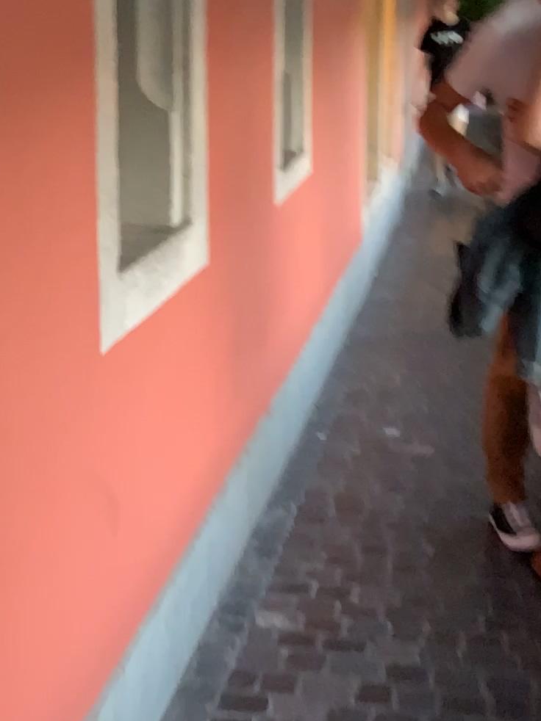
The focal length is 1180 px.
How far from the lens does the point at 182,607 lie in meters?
2.76

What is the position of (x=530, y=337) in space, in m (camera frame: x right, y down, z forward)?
(0.66, -0.06, 3.06)

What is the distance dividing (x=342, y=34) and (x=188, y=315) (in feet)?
8.52

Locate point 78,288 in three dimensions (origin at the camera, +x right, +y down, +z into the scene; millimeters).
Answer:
(-320, -121, 1947)

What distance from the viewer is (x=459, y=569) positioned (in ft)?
10.4

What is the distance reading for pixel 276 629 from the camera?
112 inches

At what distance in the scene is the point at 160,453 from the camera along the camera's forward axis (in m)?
2.54

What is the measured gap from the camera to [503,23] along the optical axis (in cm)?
300

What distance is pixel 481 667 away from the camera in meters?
2.68

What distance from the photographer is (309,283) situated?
4.63 m

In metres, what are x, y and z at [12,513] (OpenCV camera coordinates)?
(-0.37, 0.22, 1.67)

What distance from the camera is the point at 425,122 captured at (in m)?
3.17

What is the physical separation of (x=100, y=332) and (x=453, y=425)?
246cm

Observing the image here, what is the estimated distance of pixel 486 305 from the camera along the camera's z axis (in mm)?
2857
